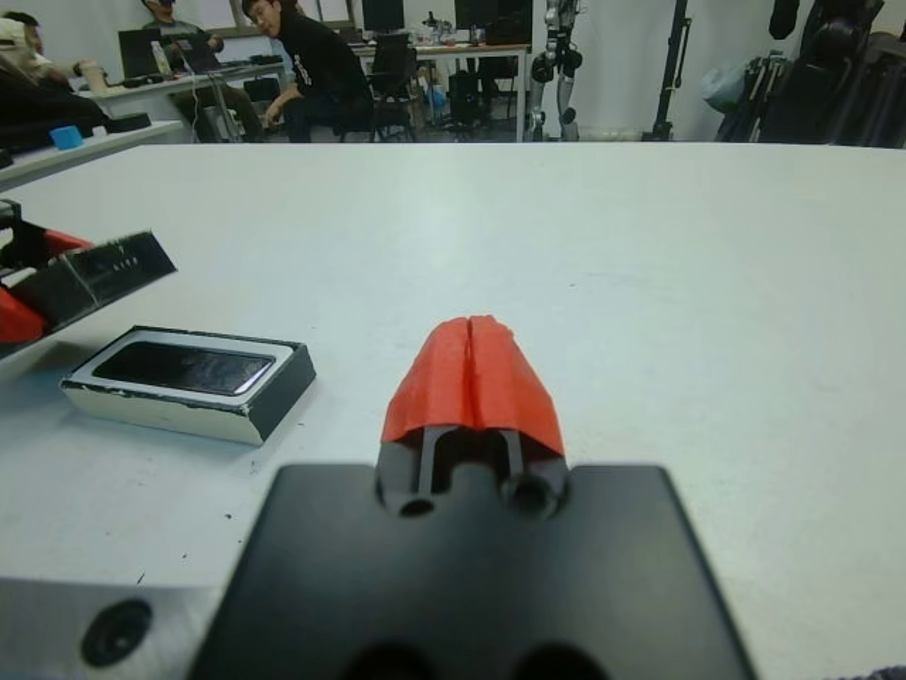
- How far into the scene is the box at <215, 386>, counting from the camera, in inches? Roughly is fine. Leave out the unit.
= 7
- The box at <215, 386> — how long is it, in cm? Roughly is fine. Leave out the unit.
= 11
